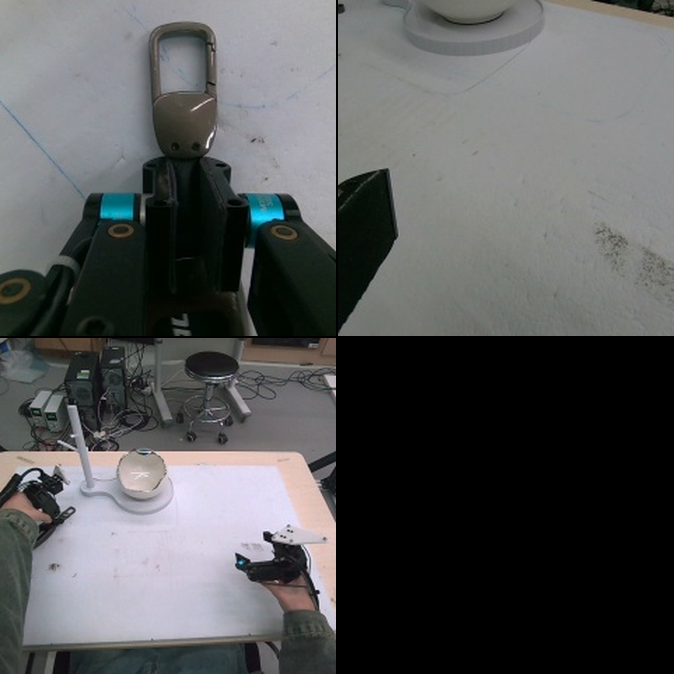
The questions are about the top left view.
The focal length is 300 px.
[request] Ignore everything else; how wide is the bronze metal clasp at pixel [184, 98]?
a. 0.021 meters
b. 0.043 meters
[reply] a.
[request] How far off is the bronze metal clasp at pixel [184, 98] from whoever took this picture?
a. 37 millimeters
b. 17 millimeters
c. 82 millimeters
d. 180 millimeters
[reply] c.
